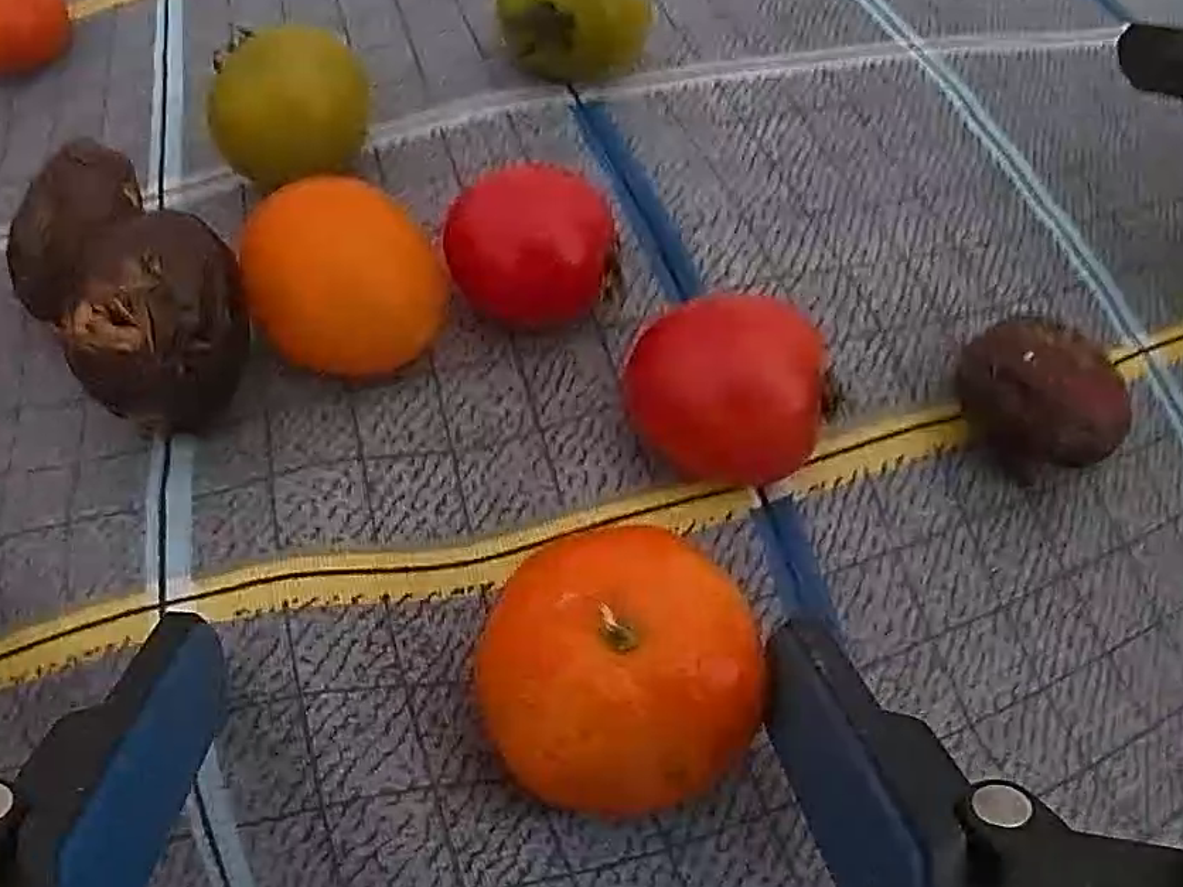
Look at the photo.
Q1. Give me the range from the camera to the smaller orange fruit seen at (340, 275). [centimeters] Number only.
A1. 14.2

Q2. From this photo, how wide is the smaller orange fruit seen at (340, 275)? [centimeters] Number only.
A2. 3.2

